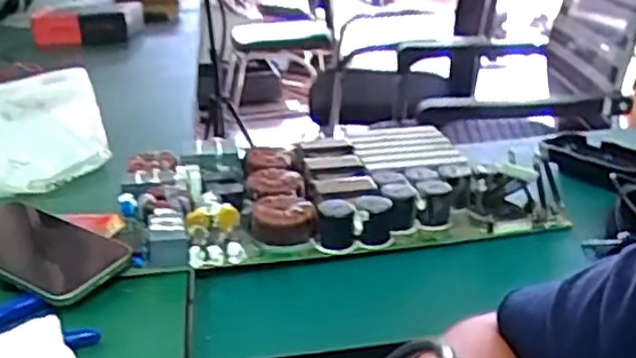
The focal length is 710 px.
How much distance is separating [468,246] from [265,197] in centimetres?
17.4

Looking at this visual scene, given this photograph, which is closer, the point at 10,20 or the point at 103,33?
the point at 103,33

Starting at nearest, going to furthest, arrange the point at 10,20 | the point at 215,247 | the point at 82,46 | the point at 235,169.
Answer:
the point at 215,247 → the point at 235,169 → the point at 82,46 → the point at 10,20

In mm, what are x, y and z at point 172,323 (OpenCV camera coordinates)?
(-103, 102, 498)

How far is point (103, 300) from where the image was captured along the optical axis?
0.498 m

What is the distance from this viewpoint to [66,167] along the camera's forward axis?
72.2 centimetres

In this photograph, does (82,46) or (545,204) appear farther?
(82,46)

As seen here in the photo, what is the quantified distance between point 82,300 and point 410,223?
26.3 centimetres

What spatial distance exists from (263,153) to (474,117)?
79.8cm

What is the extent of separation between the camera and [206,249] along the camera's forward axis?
539 mm

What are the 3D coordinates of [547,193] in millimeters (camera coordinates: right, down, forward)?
(189, 12, 584)

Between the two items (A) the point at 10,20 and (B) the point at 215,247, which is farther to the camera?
(A) the point at 10,20

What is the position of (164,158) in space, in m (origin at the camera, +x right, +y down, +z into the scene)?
(-0.145, -0.019, 0.668)

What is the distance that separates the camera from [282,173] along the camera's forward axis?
25.40 inches

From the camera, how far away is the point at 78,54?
163.1 centimetres

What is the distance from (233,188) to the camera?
2.074 ft

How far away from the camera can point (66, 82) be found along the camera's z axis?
2.314ft

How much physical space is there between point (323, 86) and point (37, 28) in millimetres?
1090

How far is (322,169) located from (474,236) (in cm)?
14.8

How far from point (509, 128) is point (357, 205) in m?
0.888

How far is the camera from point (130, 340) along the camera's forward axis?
475mm

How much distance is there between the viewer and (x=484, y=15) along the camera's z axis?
6.837ft

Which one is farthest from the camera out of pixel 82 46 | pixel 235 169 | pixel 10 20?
pixel 10 20
